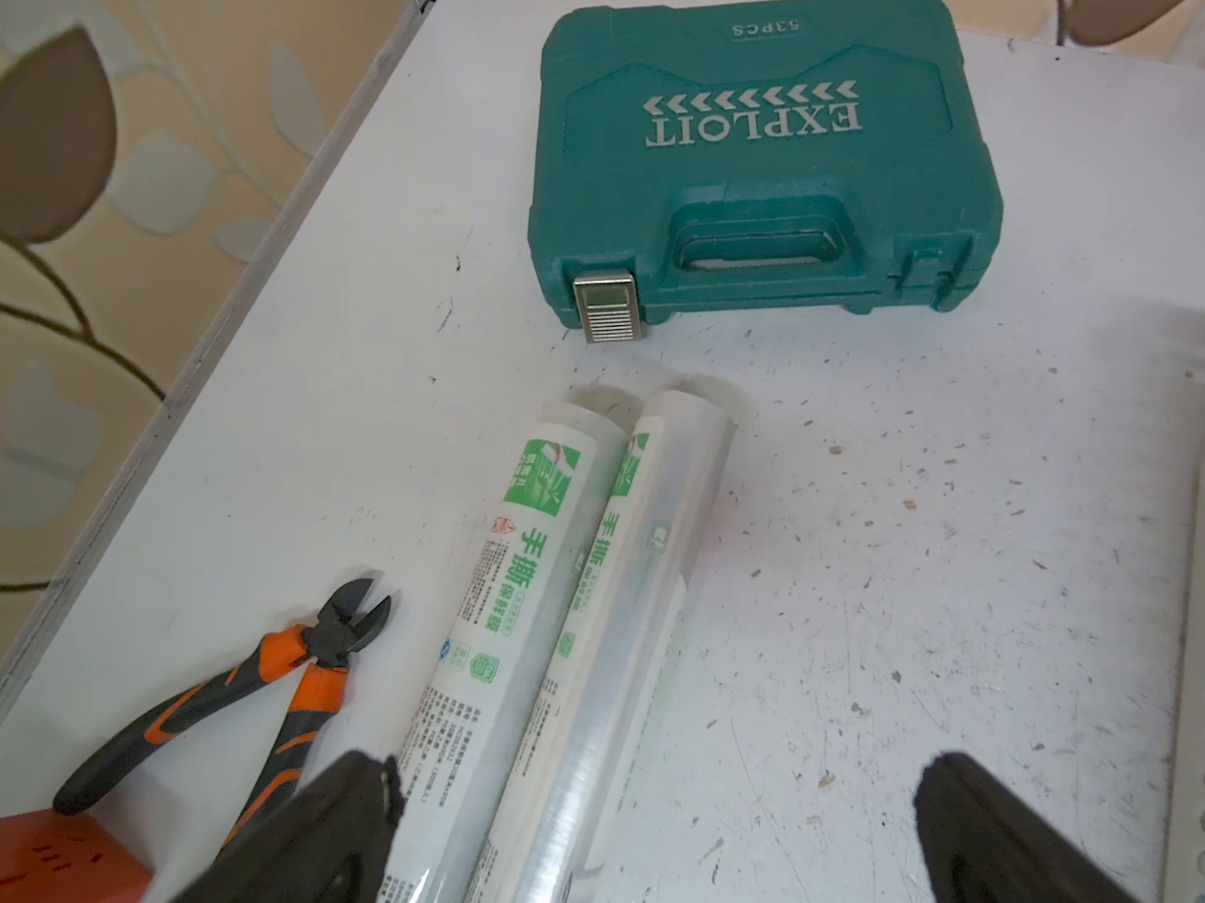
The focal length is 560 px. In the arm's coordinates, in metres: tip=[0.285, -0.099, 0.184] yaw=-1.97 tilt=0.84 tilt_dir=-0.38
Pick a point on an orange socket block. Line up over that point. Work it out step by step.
Orange socket block: at (7, 884)
Where the gripper would land: (664, 728)
Gap right in the image ≈ -0.253 m
Gap up in the image ≈ -0.049 m
Image right, in the arm's axes = (cos(yaw), sin(yaw)) = (cos(-1.97), sin(-1.97)) = (-0.389, -0.921)
Image up, in the arm's axes = (-sin(yaw), cos(yaw)) = (0.921, -0.389)
Move = gap right · image right + gap up · image up = -0.253 · (-0.389, -0.921) + (-0.049) · (0.921, -0.389) = (0.053, 0.252) m
Target = tip + move = (0.285, -0.099) + (0.053, 0.252) = (0.338, 0.153) m
Distance to move = √(0.053² + 0.252²) = 0.258 m
Lined up before the move (within 0.02 m)? 0.258 ≥ 0.02, so no
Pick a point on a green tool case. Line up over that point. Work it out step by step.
Green tool case: at (758, 150)
Where the gripper would land: (664, 728)
Gap right in the image ≈ 0.054 m
Gap up in the image ≈ 0.267 m
Image right, in the arm's axes = (cos(yaw), sin(yaw)) = (cos(-1.97), sin(-1.97)) = (-0.389, -0.921)
Image up, in the arm's axes = (-sin(yaw), cos(yaw)) = (0.921, -0.389)
Move = gap right · image right + gap up · image up = 0.054 · (-0.389, -0.921) + 0.267 · (0.921, -0.389) = (0.225, -0.154) m
Target = tip + move = (0.285, -0.099) + (0.225, -0.154) = (0.510, -0.253) m
Distance to move = √(0.225² + (-0.154)²) = 0.273 m
Lined up before the move (within 0.02 m)? 0.273 ≥ 0.02, so no
